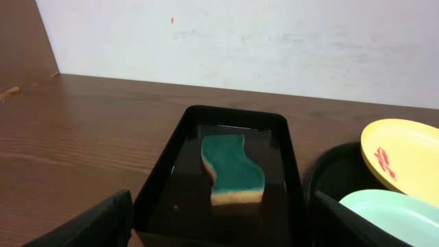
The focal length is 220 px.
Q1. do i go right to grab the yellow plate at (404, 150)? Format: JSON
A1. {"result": true}

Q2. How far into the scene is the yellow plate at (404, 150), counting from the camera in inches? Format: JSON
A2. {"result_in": 14.7}

